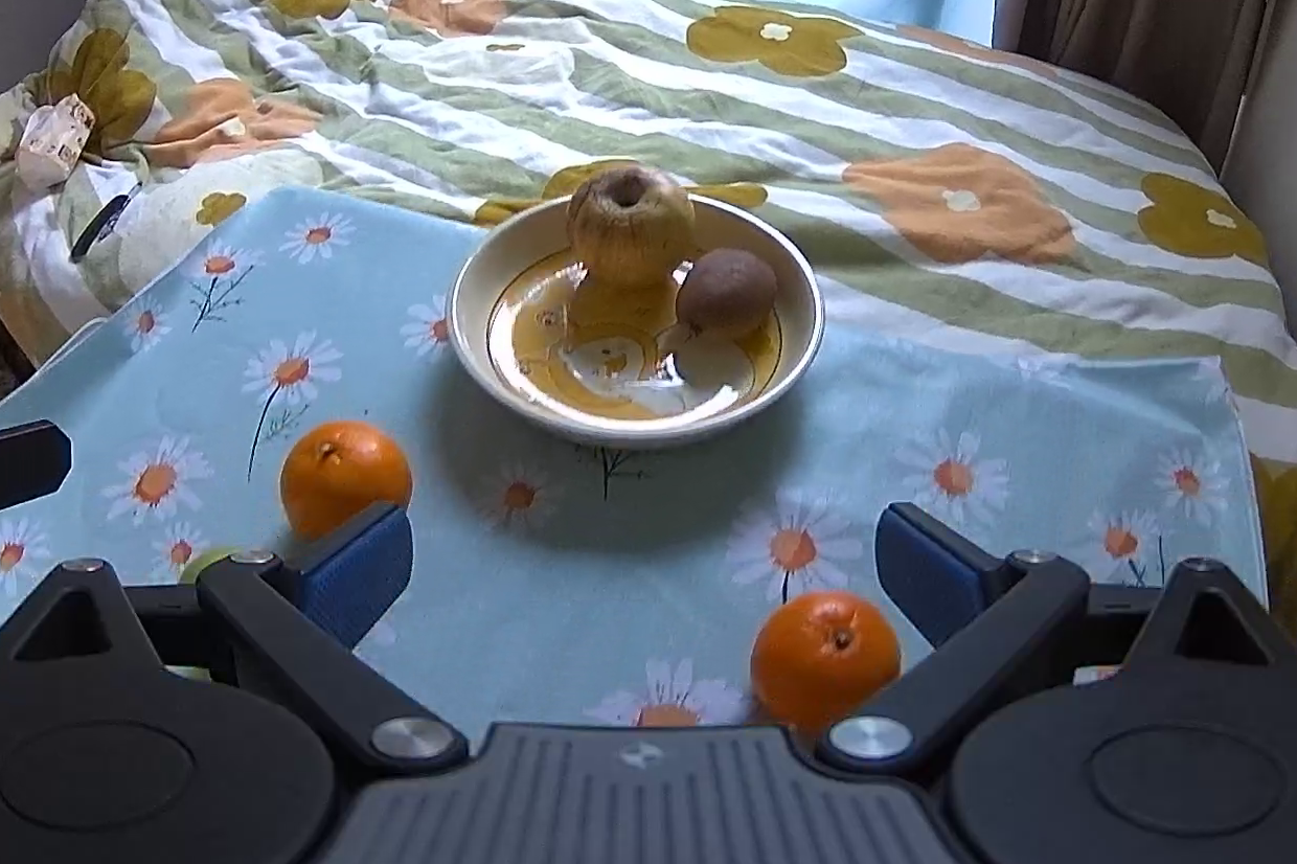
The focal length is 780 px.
Does the brown kiwi have a width larger than 7.2 cm? Format: JSON
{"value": false}
Which is more close to camera, the white packet or the brown kiwi? Format: JSON
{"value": "brown kiwi"}
Any idea how far the yellow apple at [630, 234] is from the brown kiwi at [726, 294] in centimeters? Format: JSON
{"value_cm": 6.0}
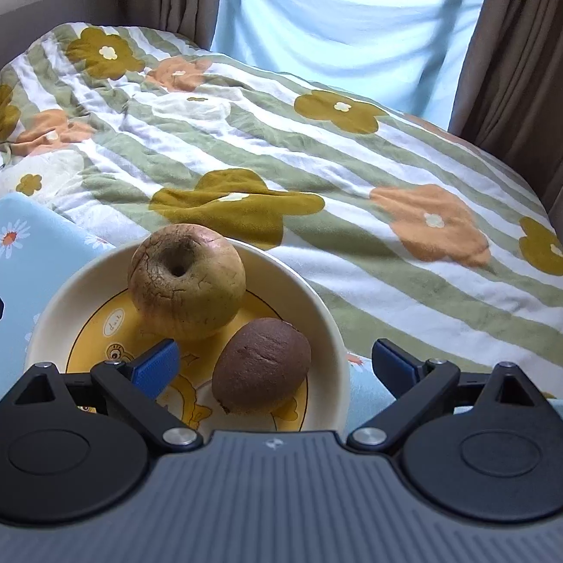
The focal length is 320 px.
Does the dark brown kiwi-like fruit have a width larger than 3 cm? Format: JSON
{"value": true}
Any idea how far the dark brown kiwi-like fruit at [261, 366] is from the wrinkled brownish apple at [187, 281] in centimeters? Format: JSON
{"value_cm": 6.1}
